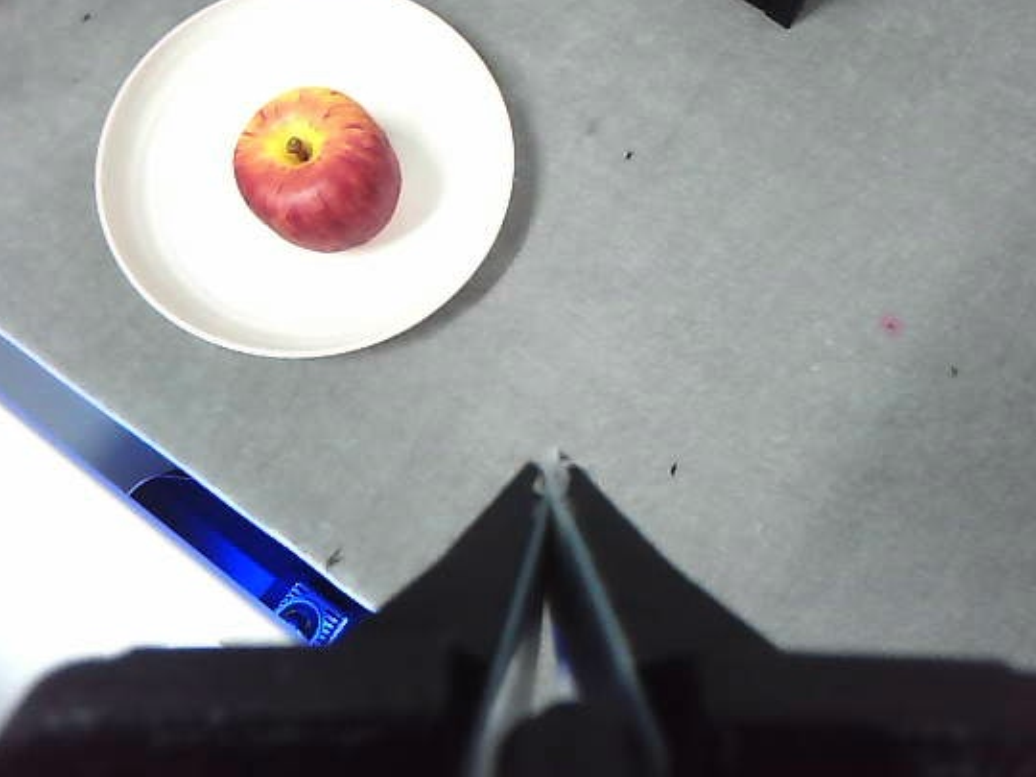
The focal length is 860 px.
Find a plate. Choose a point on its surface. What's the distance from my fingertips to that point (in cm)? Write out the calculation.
Where the fingertips would meet: pixel (559, 480), depth: about 13.4 cm
Plate: pixel (181, 269), depth: about 41.7 cm
Ahead = object depth - fingertip depth = 41.7 - 13.4 = 28.3 cm
Right of the fingertips: about -18.2 cm
Down from the fingertips: about -4.7 cm
Straight-line distance = sqrt(ahead^2 + right^2 + down^2) = sqrt(28.3^2 + (-18.2)^2 + (-4.7)^2) = 34.0 cm
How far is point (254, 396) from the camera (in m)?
0.41
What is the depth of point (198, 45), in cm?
44.4
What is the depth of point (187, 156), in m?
0.44
